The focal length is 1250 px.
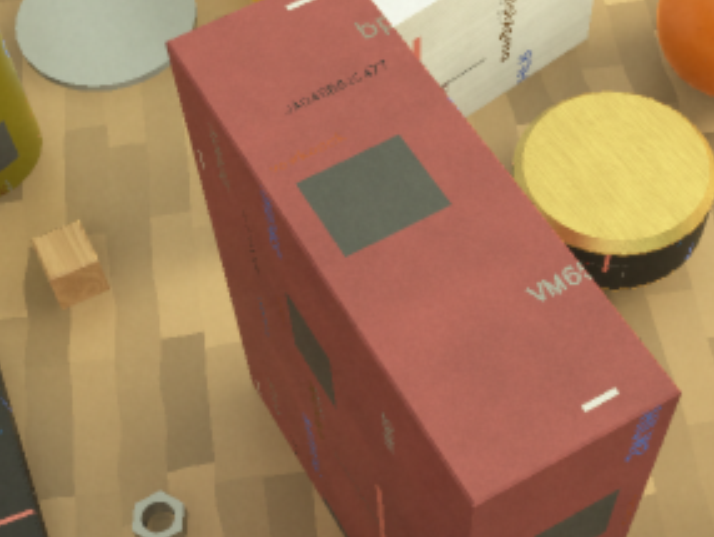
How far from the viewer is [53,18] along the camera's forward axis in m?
0.63

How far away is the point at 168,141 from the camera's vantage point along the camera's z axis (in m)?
0.59

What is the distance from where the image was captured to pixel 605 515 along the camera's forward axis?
0.33 m

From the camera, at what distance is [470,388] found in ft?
0.95

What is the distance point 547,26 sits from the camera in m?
0.58

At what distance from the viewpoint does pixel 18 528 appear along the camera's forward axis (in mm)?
474
